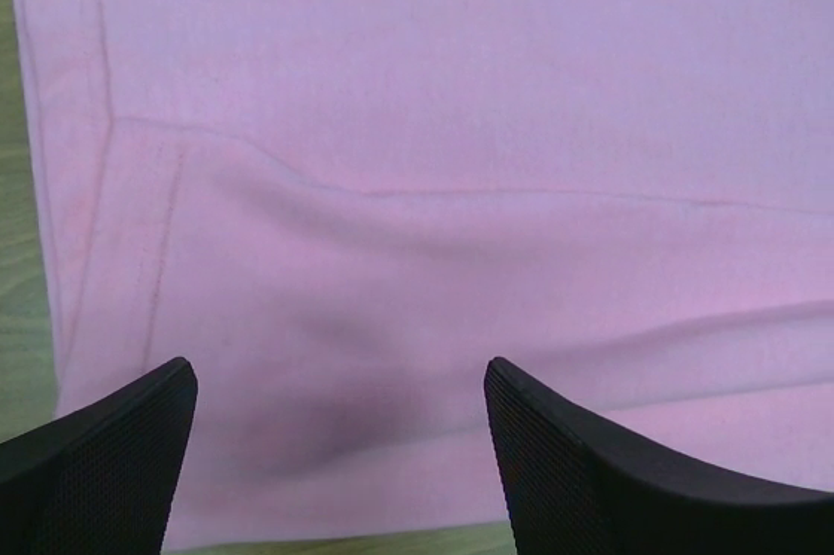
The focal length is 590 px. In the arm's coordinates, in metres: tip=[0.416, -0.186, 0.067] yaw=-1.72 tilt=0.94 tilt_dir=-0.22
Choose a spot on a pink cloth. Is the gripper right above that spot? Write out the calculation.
Pink cloth: at (346, 168)
Where the gripper would land: (328, 362)
Error right in the image ≈ 0.005 m
Error up in the image ≈ 0.066 m
Image right, in the arm's axes = (cos(yaw), sin(yaw)) = (cos(-1.72), sin(-1.72)) = (-0.149, -0.989)
Image up, in the arm's axes = (-sin(yaw), cos(yaw)) = (0.989, -0.149)
Move = error right × image right + error up × image up = 0.005 × (-0.149, -0.989) + 0.066 × (0.989, -0.149) = (0.065, -0.015) m
Target = tip + move = (0.416, -0.186) + (0.065, -0.015) = (0.481, -0.201) m
Length of the move = √(0.065² + (-0.015)²) = 0.067 m
Lined up (within 0.02 m)? 0.067 ≥ 0.02, so no
